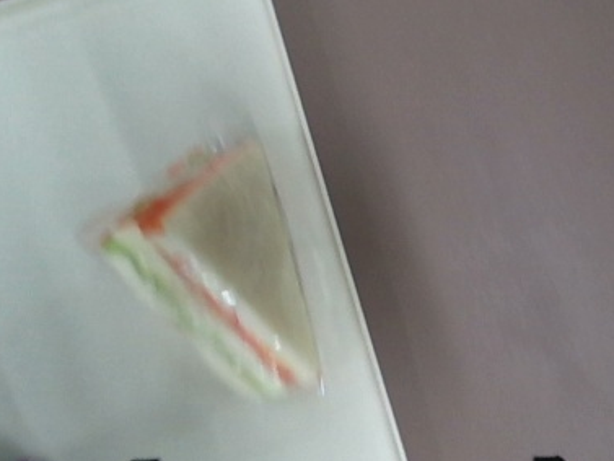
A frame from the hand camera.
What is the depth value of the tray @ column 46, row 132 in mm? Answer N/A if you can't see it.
about 404 mm
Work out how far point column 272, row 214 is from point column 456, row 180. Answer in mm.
about 109 mm
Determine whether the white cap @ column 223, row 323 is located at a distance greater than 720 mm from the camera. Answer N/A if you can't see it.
N/A
